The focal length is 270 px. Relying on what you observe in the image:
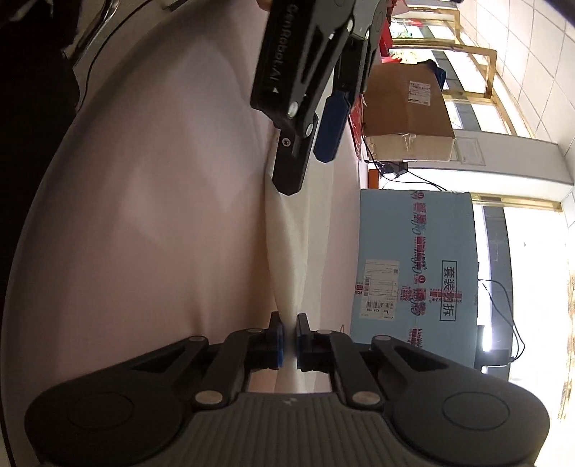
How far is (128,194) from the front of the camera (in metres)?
0.08

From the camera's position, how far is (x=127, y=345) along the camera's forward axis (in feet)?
0.25

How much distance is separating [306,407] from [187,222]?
85 mm

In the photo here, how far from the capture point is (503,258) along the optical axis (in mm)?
2472

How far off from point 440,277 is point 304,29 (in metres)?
0.56

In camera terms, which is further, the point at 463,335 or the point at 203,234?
the point at 463,335

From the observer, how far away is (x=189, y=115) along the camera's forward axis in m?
0.10

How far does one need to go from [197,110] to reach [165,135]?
0.97 inches

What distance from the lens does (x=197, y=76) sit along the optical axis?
0.10 metres

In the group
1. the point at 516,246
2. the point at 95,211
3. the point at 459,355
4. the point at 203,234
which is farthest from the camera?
the point at 516,246

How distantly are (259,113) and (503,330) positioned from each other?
400.8 cm

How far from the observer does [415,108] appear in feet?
2.32

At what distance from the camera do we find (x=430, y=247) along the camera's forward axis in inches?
21.28

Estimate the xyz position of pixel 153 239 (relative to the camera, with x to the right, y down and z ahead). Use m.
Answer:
(-0.049, -0.006, 0.090)

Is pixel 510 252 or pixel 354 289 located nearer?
pixel 354 289

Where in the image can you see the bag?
[298, 252]

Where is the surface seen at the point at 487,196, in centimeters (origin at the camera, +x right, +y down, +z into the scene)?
(189.9, -55.9, 201.2)

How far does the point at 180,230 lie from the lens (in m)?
0.10
